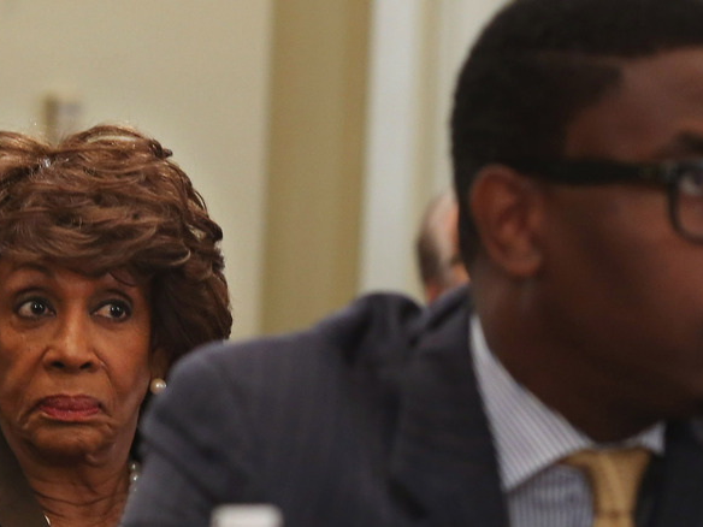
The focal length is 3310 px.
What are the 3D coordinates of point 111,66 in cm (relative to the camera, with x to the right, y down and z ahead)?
(-70, -58, 971)

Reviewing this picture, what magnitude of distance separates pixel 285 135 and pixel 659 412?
6685 mm

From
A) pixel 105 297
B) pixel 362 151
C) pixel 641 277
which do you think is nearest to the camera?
pixel 641 277

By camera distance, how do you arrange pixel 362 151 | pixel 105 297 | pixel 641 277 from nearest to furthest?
pixel 641 277 → pixel 105 297 → pixel 362 151

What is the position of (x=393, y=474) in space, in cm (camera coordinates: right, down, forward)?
(4, 21, 326)

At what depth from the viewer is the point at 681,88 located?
3.11 metres

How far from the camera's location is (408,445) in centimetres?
330

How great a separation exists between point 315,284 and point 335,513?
651 centimetres

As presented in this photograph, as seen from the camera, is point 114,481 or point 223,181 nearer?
point 114,481

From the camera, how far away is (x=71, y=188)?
528 centimetres

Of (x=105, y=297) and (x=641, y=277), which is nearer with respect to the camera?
(x=641, y=277)

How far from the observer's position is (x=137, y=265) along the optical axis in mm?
5284

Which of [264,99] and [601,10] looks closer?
[601,10]

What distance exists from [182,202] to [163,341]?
23 cm

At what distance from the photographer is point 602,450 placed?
3.32m

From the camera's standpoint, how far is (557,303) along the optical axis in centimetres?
326

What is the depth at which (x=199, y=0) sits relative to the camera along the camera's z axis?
32.6 feet

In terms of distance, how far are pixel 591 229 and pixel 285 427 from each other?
1.28ft

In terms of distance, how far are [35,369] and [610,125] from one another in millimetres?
2250

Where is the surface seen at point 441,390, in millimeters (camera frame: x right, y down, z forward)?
(91, 129, 3355)

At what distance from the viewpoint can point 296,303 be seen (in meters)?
9.81

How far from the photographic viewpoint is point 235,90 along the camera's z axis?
32.6 feet

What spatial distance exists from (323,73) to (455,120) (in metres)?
6.23
